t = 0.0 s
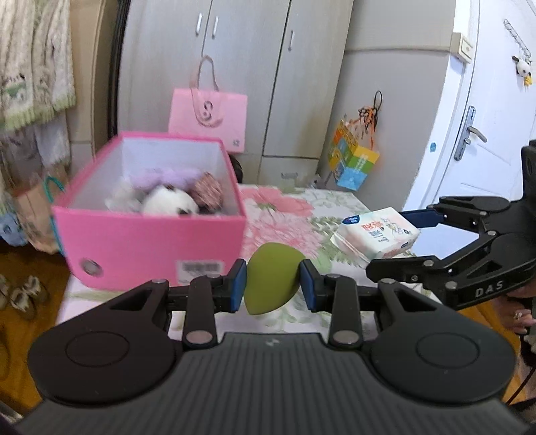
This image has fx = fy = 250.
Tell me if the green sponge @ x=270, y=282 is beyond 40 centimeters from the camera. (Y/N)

N

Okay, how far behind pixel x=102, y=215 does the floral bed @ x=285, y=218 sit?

28.1 centimeters

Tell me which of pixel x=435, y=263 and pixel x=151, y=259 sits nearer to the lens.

Pixel x=435, y=263

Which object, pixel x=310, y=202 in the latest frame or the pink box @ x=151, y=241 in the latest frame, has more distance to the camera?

Pixel x=310, y=202 in the latest frame

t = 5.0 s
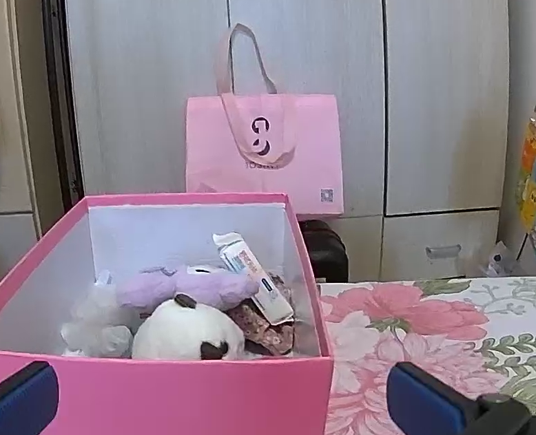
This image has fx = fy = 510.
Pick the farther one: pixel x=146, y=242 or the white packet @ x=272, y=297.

Pixel x=146, y=242

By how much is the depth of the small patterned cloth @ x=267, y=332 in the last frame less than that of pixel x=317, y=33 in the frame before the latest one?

58.0 centimeters

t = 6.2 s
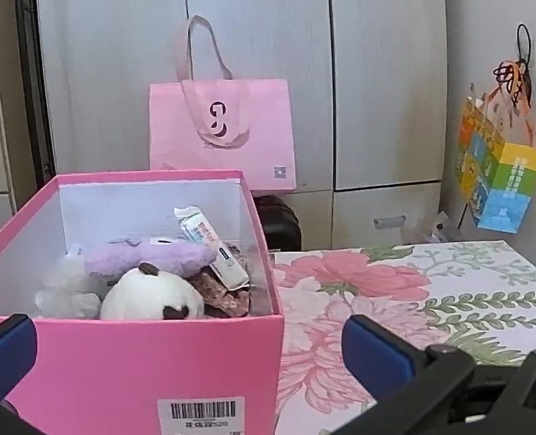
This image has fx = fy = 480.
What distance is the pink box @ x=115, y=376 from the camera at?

24.3 centimeters

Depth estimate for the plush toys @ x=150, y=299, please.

33.9 centimeters

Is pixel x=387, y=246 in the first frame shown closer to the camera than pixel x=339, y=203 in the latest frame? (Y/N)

Y

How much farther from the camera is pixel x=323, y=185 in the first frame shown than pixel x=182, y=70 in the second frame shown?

28.0 centimeters

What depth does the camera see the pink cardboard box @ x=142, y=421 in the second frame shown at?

24.1 centimeters

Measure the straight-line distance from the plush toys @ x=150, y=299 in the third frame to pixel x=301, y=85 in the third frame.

91.4 centimeters

